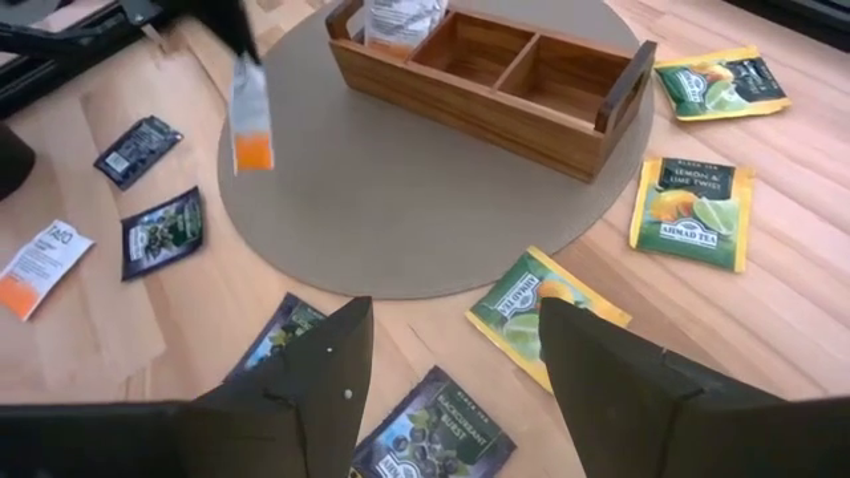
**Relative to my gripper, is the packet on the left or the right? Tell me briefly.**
Easy: left.

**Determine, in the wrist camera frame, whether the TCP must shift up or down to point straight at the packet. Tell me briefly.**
Up.

